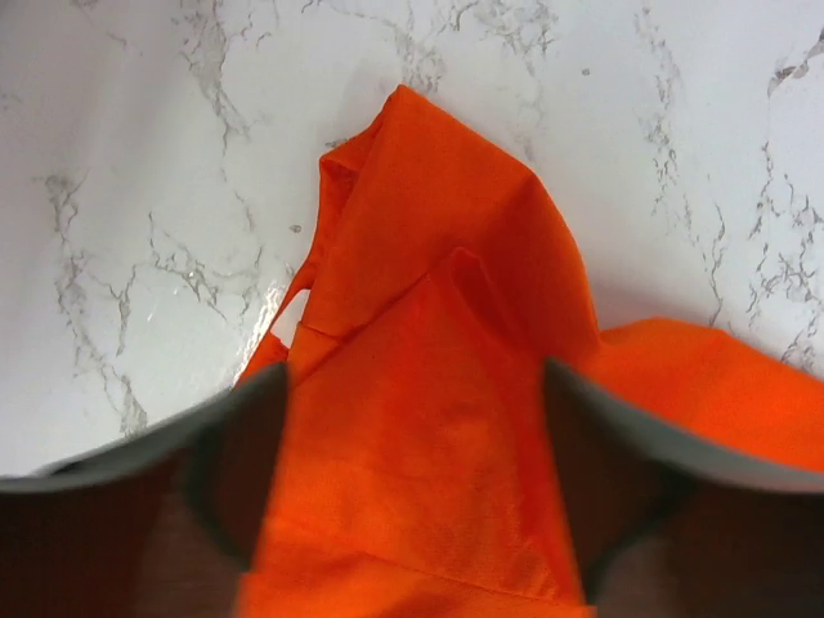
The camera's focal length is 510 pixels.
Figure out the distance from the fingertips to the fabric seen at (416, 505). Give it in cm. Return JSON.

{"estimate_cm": 7.9}

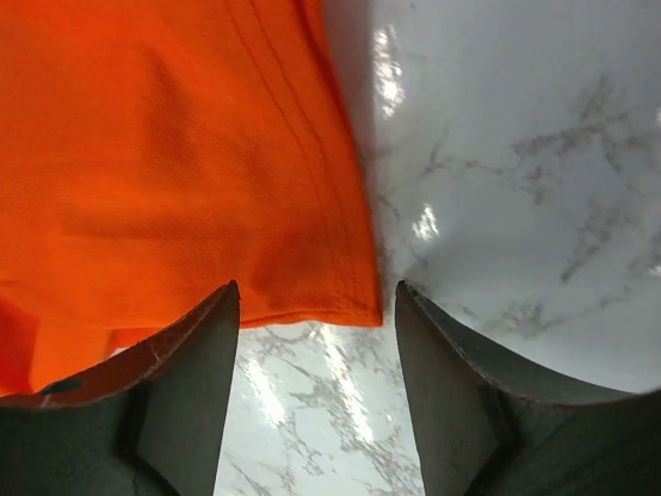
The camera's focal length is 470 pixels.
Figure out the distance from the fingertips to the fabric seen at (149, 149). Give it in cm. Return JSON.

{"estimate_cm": 7.2}

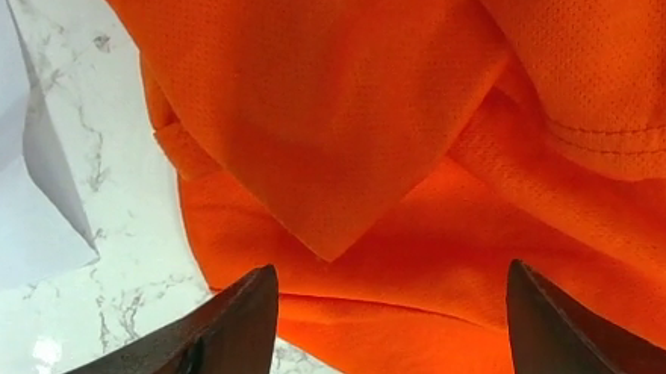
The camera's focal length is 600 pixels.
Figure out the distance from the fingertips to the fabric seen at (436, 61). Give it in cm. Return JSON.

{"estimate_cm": 5.8}

